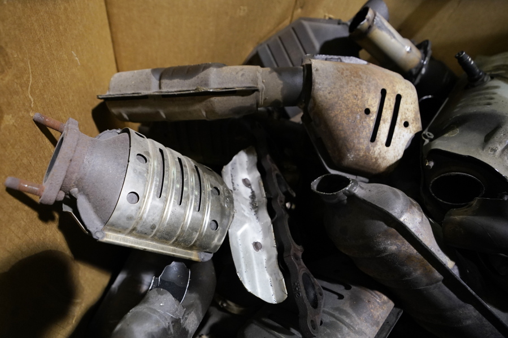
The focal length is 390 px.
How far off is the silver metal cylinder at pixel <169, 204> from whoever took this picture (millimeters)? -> approximately 386 millimeters
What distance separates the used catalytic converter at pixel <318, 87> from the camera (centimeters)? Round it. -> approximately 46 centimeters
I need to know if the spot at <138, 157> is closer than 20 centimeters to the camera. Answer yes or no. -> no
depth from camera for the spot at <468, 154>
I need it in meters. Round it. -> approximately 0.43 meters
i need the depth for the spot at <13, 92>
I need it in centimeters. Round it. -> approximately 34 centimeters
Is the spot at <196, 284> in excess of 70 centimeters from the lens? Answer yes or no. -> no
